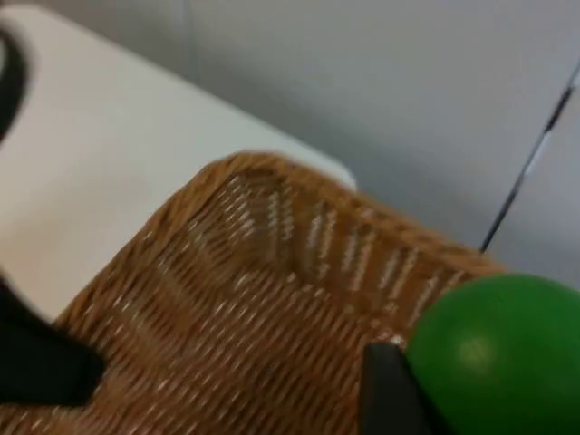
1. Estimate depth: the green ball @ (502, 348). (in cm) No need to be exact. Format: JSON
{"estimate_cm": 9}
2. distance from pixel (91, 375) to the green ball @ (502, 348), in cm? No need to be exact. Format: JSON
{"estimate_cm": 18}
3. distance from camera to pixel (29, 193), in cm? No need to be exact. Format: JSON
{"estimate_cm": 49}
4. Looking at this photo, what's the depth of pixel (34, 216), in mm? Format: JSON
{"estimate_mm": 477}
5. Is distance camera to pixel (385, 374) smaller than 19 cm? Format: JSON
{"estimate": true}
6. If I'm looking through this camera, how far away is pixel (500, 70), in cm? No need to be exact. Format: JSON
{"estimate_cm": 44}
